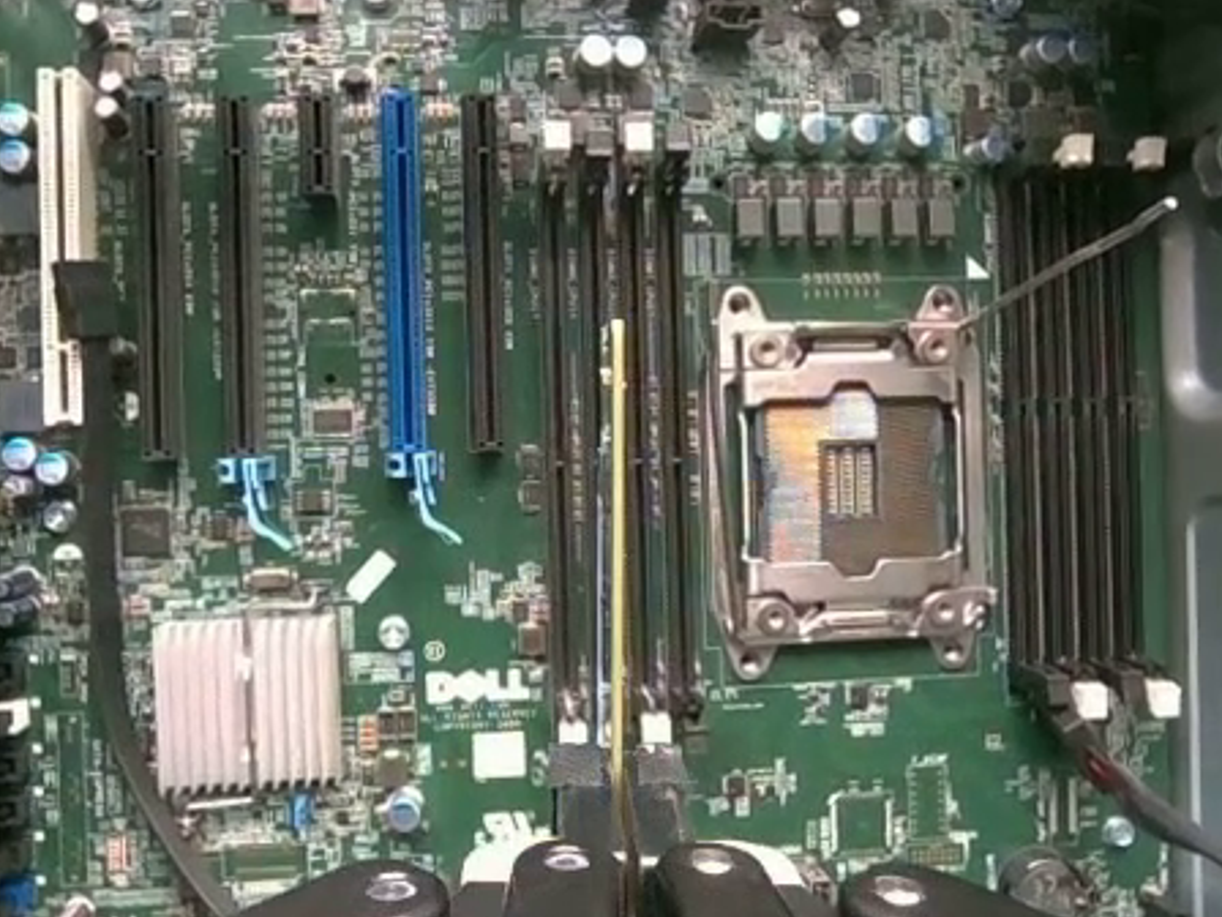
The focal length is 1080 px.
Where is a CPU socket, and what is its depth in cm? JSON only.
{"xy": [846, 429], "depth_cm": 28.4}
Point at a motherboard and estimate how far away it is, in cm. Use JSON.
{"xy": [385, 192], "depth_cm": 26.9}
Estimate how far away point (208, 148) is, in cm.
27.2
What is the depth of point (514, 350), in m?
0.279
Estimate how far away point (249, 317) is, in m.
0.263
